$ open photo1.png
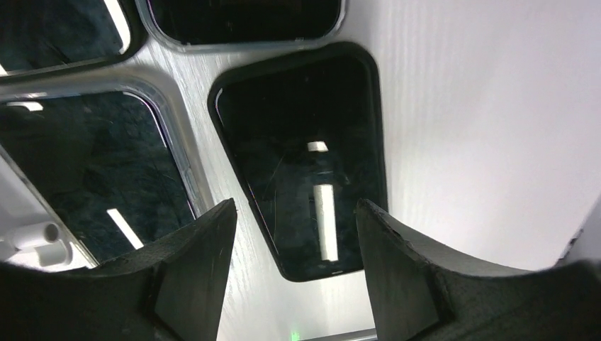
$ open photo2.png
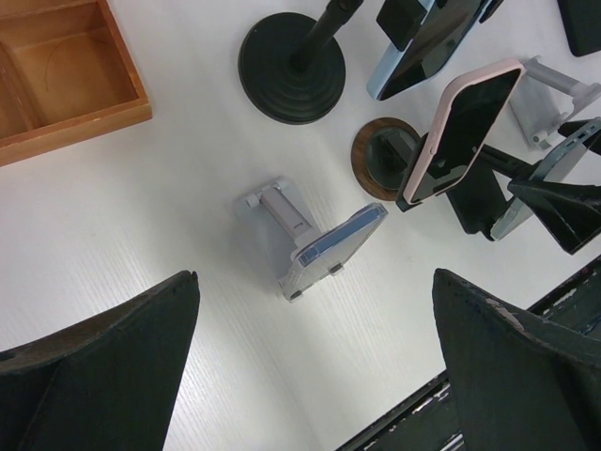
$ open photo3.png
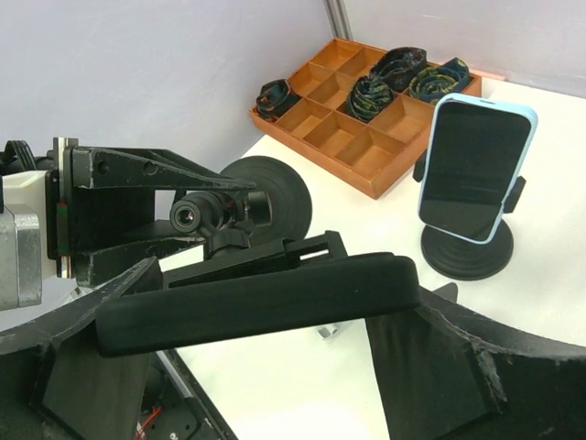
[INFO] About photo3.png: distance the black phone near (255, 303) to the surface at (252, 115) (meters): 0.77
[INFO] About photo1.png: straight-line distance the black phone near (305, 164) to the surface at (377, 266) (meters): 0.07
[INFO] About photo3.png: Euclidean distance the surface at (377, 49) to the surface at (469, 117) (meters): 0.52
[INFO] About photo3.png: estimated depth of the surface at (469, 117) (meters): 0.33
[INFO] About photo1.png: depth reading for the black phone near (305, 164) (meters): 0.16
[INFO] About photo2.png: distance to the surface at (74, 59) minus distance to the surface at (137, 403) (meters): 0.26
